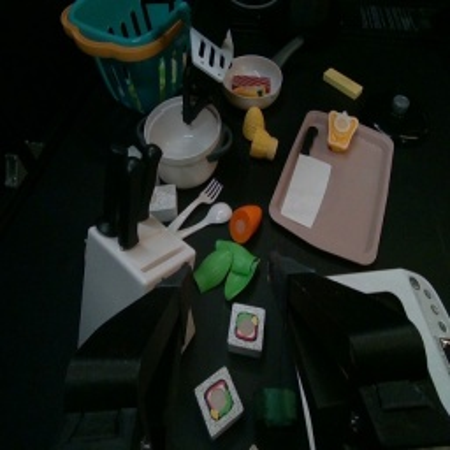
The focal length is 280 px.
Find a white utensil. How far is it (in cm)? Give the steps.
Pixel: (303, 185)
Endpoints: (294, 171), (328, 182)
Apparent span = sqrt((328 - 294)^2 + (182 - 171)^2) = 36 px
True span ≈ 5.6 cm
Distance = focal length * true span / apparent span = 280 * 5.6 / 36 = 43.6 cm
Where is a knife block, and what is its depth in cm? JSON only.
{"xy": [116, 282], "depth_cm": 23.8}
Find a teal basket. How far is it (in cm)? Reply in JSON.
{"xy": [130, 44], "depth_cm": 41.0}
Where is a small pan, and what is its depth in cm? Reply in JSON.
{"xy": [255, 79], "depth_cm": 57.4}
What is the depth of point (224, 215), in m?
0.43
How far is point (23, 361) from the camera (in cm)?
34.0
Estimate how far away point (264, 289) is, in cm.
37.6
